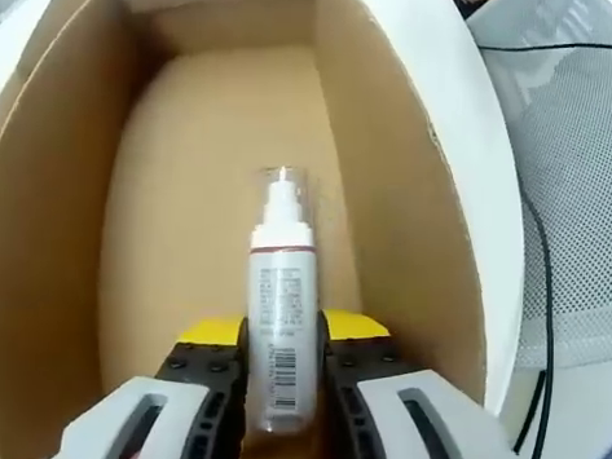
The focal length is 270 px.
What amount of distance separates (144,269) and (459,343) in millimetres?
143

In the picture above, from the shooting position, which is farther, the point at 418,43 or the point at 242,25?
the point at 418,43

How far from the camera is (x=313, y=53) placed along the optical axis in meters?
0.182

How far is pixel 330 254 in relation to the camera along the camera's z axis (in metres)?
0.142

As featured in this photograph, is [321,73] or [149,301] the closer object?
[149,301]

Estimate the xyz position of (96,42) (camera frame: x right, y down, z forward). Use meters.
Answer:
(-0.128, -0.113, 0.101)

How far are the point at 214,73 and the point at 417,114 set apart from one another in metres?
0.164

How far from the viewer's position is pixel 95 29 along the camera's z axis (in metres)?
0.096

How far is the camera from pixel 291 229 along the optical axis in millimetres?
119

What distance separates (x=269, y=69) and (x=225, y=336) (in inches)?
7.05

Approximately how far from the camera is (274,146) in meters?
0.157

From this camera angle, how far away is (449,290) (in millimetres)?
66

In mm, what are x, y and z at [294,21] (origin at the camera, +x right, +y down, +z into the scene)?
(-5, -157, 164)

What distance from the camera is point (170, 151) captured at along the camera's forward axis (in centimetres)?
14.8

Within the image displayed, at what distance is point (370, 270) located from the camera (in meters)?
0.122

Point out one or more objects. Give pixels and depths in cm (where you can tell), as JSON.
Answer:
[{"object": "grey mesh chair", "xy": [594, 154]}, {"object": "open brown cardboard shoe box", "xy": [44, 207], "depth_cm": 8.2}, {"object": "small clear spray bottle", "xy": [280, 308]}, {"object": "black cable", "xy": [549, 286]}]

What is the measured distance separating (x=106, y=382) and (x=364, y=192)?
17.0 centimetres

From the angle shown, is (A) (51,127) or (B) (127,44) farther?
(B) (127,44)
